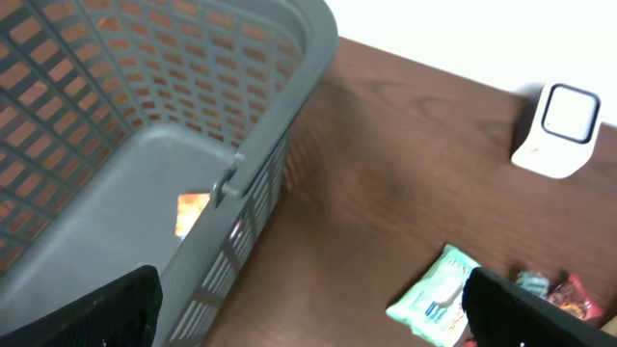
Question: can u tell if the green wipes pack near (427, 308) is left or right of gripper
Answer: Going by the photo, right.

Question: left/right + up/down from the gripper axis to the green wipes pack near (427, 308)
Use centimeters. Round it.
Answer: The gripper should go 14 cm to the right and 23 cm down.

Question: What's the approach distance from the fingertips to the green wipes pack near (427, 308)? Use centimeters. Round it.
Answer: Roughly 19 cm ahead of the tips.

